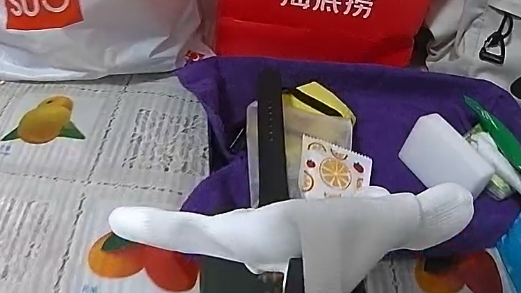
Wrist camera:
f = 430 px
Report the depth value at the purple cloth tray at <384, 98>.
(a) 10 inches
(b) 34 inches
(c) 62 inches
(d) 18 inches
d
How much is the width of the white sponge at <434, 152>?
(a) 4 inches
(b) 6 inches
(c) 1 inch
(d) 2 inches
d
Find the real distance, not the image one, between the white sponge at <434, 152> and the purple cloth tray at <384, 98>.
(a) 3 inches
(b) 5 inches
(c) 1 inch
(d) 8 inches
b
